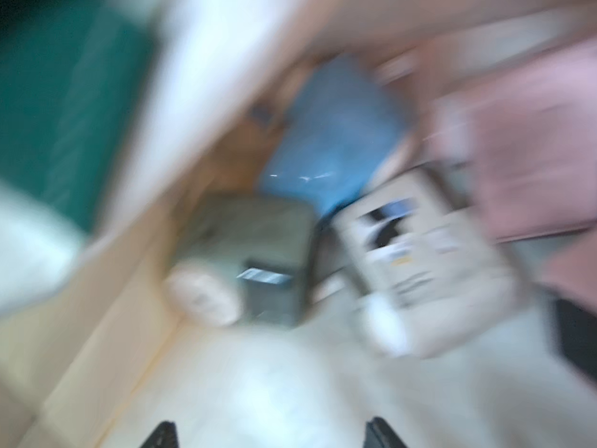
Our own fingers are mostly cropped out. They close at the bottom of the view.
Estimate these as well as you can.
Question: How far is the grey-green sharpener at x=261, y=258 in front of your fingers, counting only the gripper's forward direction?
A. 14cm
B. 9cm
Answer: B.

Question: Please tell me if, in the camera image, the end effector must shift up or down to be aimed at the grey-green sharpener at x=261, y=258.
A. down
B. up
Answer: B.

